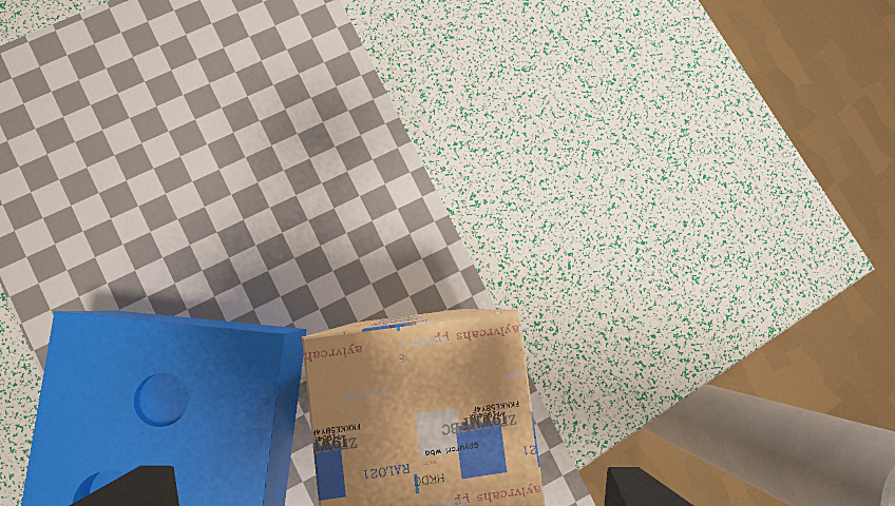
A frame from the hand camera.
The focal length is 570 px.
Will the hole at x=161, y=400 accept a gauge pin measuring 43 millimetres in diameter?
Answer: No.
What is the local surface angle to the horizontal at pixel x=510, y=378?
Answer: 0°.
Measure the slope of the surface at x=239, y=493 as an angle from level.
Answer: 0°.
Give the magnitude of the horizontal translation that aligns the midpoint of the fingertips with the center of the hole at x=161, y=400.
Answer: 135 millimetres.
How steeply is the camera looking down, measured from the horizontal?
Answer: 83°.
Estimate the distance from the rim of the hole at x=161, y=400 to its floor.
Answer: 7 millimetres.
